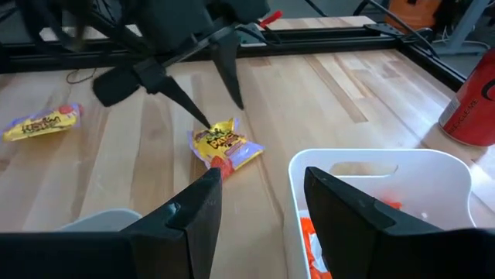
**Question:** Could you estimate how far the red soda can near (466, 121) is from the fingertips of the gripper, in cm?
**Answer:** 32.3 cm.

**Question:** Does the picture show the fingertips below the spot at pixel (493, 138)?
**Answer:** Yes.

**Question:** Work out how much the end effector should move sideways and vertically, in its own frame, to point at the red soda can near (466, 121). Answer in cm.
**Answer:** 25.6 cm right, 3.2 cm down.

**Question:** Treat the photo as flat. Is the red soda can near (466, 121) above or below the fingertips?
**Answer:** Above.

